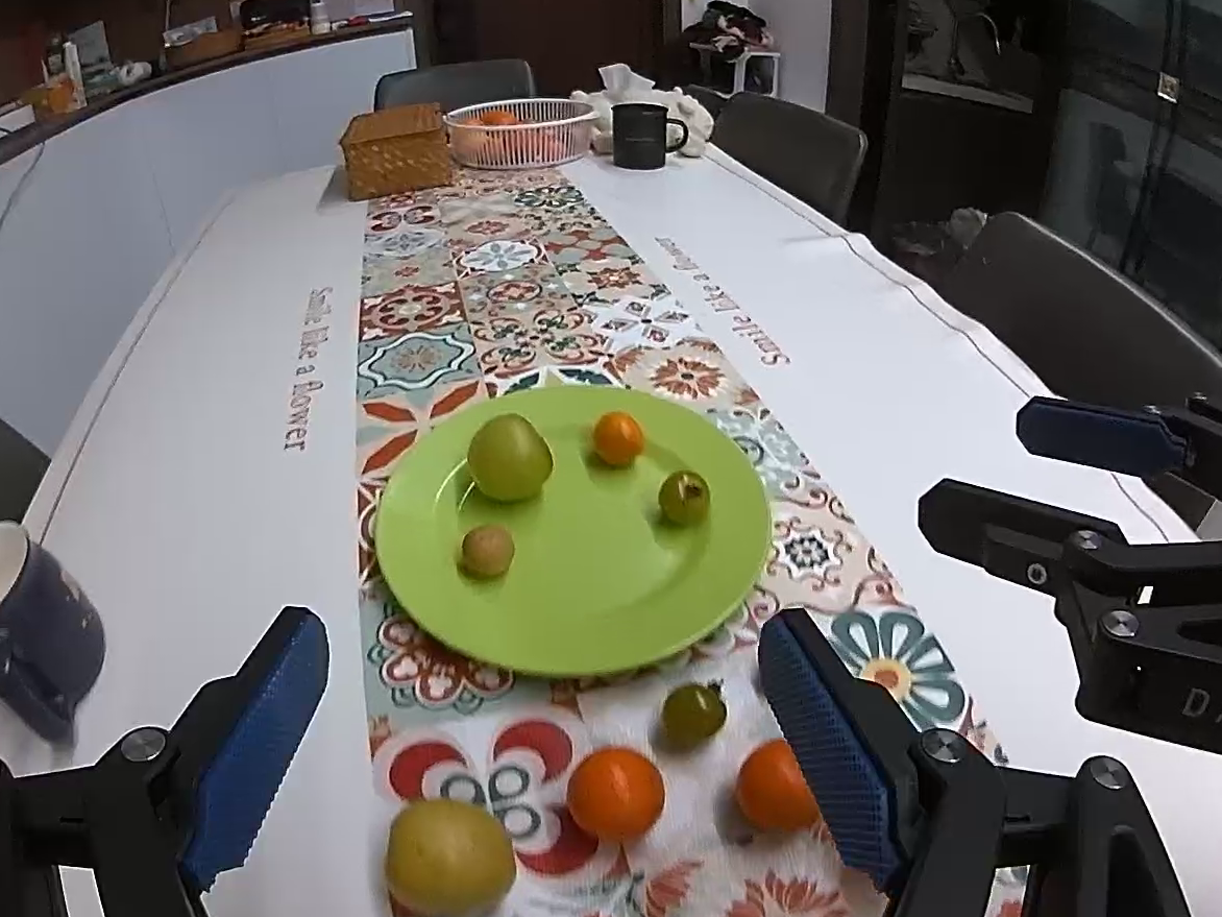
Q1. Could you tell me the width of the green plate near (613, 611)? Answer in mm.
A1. 217 mm.

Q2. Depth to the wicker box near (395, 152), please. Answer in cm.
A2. 84.3 cm.

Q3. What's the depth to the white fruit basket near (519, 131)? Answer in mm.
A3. 886 mm.

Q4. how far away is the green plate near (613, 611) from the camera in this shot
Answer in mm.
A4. 310 mm.

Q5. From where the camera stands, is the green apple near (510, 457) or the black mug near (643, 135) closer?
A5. The green apple.

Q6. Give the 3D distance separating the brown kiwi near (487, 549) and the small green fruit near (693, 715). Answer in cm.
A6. 13.2 cm.

